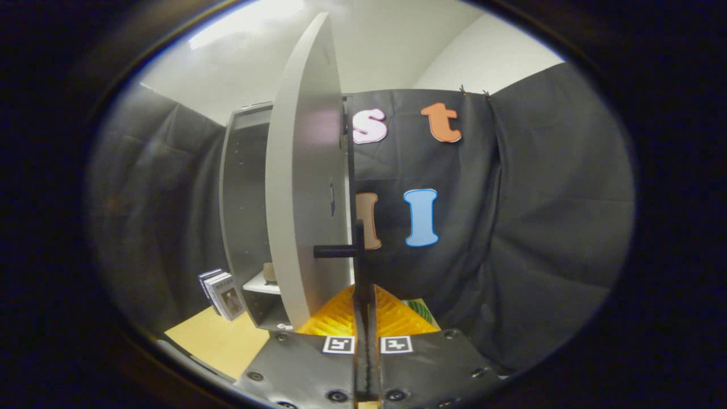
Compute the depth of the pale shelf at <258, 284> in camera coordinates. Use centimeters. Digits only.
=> 46.4
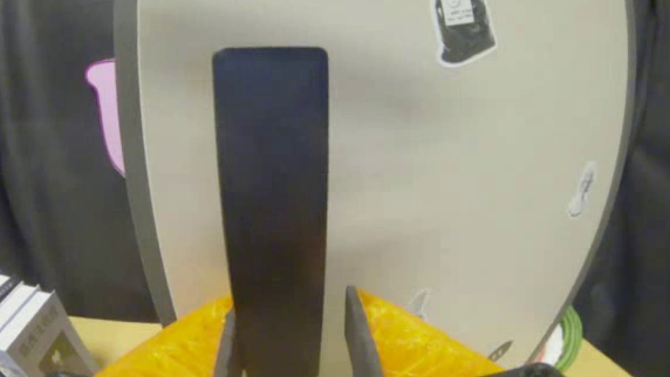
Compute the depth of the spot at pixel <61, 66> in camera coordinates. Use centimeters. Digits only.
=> 53.6
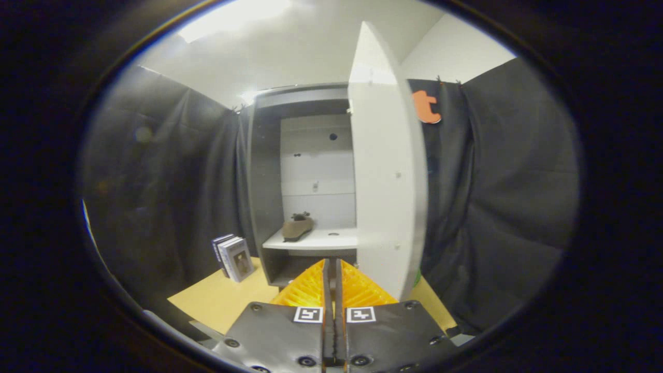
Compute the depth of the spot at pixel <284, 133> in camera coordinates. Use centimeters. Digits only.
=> 79.1
